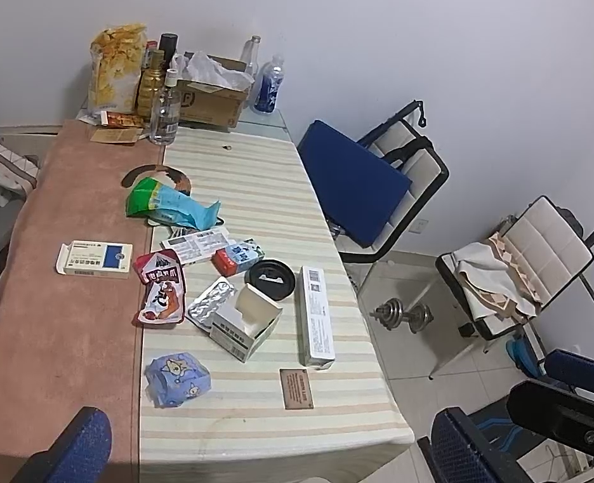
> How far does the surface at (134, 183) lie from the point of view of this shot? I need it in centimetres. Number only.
83.6
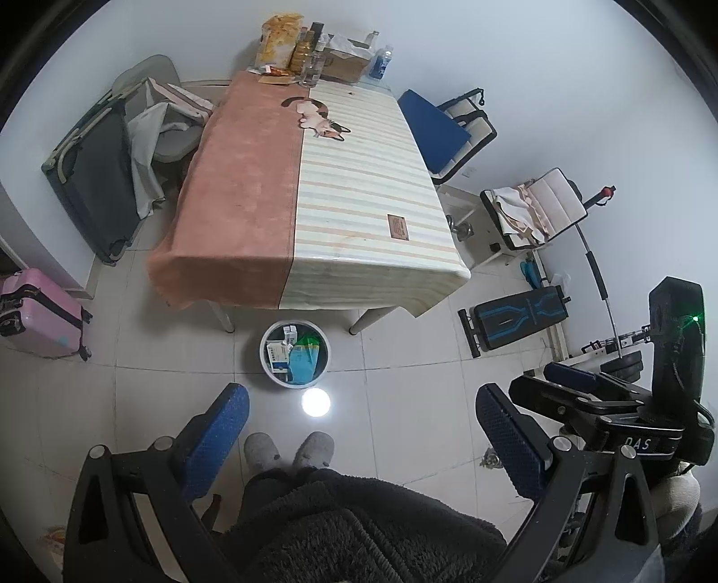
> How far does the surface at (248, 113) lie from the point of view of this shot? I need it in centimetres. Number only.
65.5
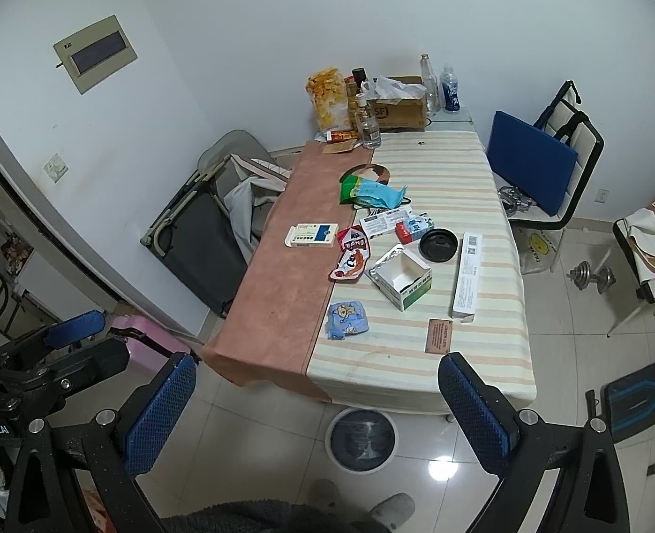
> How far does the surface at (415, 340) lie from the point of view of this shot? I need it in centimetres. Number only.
54.0
